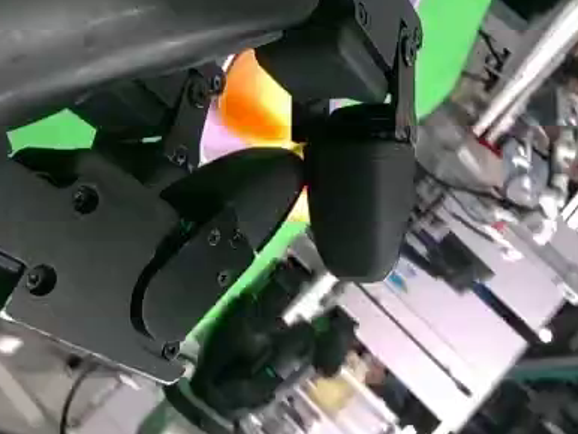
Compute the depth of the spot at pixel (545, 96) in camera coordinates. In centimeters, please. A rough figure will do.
Looking through the camera, the spot at pixel (545, 96) is about 278 cm away.

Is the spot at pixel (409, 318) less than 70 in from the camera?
Nope.

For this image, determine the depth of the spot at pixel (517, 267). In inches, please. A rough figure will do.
The spot at pixel (517, 267) appears at a camera distance of 121 in.

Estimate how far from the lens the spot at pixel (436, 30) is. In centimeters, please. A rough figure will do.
In camera coordinates, the spot at pixel (436, 30) has a depth of 61 cm.

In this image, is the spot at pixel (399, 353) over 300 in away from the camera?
Nope.

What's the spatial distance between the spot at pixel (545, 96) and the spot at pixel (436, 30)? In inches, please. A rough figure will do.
A string stretched from the spot at pixel (545, 96) to the spot at pixel (436, 30) would measure 97 in.

